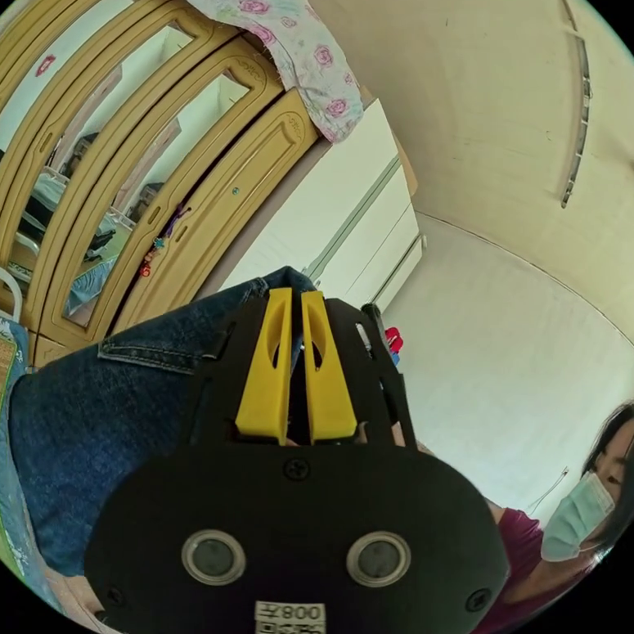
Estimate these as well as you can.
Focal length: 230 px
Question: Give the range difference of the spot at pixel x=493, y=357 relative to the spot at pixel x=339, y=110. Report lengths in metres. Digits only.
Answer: 1.40

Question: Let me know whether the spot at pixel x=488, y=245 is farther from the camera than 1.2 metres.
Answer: Yes.

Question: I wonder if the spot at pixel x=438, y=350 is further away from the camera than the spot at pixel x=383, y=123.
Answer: Yes.

